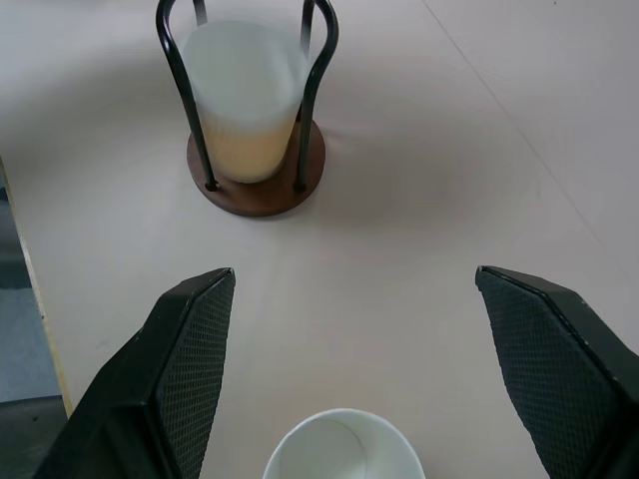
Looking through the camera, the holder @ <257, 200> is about 28.7 cm away.
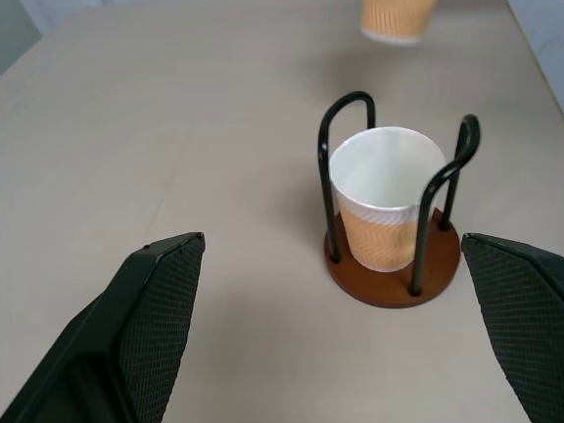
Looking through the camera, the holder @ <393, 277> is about 27.7 cm away.
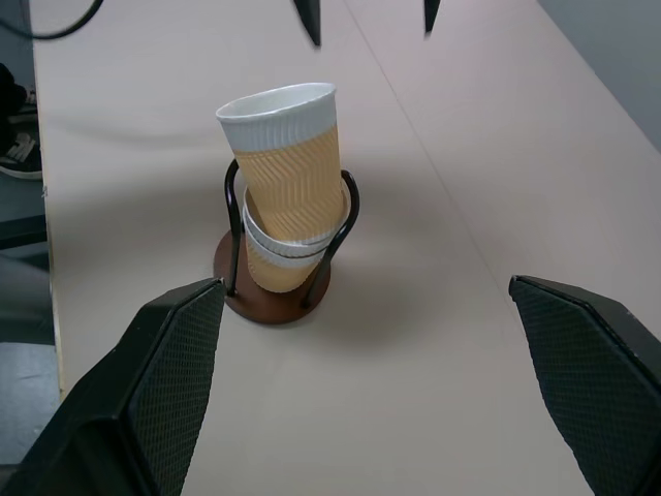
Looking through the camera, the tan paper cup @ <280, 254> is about 26.9 cm away.
